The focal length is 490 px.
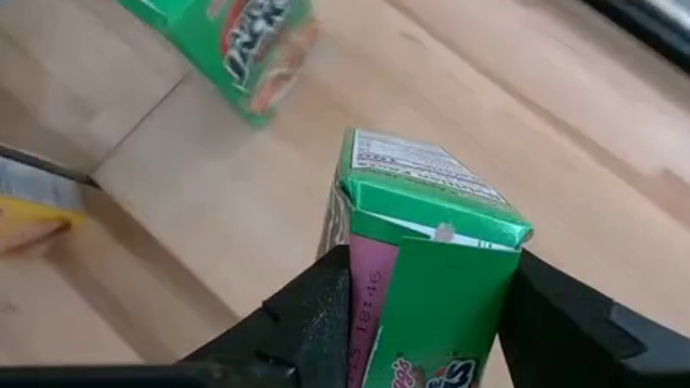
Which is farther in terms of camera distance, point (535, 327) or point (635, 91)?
point (635, 91)

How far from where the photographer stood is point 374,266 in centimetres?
8.8

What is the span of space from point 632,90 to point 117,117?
0.381 m

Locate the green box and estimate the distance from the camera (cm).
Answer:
(427, 314), 9.0 cm

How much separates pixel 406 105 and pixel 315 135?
0.062 meters

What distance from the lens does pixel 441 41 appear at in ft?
1.176

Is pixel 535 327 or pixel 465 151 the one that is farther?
pixel 465 151

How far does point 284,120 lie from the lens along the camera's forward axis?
1.034 feet

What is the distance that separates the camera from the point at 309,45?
0.313 meters

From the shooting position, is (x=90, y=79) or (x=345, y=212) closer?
(x=345, y=212)

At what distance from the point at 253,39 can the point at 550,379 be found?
0.709 feet

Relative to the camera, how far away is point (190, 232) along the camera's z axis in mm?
309

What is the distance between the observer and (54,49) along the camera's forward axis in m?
0.394

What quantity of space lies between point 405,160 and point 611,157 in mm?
270

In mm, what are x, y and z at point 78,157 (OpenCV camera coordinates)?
(-195, -27, 375)

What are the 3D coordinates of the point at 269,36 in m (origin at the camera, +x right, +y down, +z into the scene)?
(-0.039, -0.082, 0.256)

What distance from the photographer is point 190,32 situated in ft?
0.676

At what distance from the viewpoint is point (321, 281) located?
0.084 m
